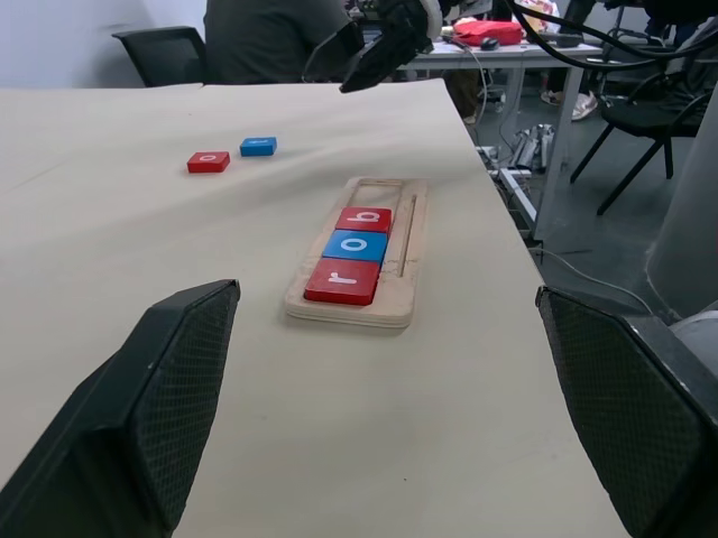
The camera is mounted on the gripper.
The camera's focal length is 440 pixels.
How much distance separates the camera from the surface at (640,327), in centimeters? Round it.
7cm.
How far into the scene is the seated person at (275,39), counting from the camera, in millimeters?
It's about 997mm away.
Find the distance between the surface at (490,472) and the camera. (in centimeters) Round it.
Its depth is about 15cm.
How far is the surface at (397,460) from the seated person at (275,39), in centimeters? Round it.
My estimate is 105cm.
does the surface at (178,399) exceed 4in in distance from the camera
Nope.
